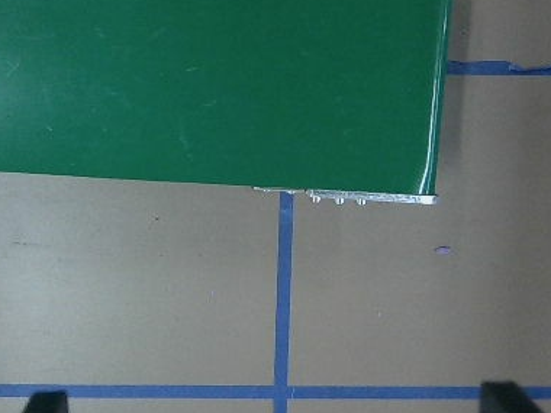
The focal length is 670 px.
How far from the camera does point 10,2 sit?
38.0 centimetres

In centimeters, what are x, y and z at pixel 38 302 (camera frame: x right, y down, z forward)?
(-17.3, 7.0, 48.5)

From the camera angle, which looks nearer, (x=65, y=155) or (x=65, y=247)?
(x=65, y=155)

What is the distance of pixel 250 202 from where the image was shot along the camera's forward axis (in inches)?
19.03

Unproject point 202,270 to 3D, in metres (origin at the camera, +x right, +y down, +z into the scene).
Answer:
(-0.053, 0.046, 0.490)

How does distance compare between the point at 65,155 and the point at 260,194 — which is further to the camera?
the point at 260,194

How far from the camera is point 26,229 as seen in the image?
1.552 ft

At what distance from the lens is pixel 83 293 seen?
486 mm

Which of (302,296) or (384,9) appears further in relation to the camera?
(302,296)

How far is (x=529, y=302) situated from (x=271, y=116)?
0.827 ft

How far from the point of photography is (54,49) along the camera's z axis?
38.8 centimetres

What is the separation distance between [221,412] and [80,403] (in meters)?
0.10

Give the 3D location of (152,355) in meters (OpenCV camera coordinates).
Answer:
(-0.091, 0.110, 0.500)

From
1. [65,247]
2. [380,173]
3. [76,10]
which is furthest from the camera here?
[65,247]

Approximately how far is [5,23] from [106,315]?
22.0 centimetres

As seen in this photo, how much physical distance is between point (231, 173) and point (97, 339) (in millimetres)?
179

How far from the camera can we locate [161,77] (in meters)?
0.40

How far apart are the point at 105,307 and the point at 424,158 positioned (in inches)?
9.82

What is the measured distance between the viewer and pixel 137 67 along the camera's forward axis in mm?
394

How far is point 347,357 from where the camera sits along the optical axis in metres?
0.51

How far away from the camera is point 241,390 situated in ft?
1.68

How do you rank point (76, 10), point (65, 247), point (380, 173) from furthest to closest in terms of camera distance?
point (65, 247) > point (380, 173) > point (76, 10)
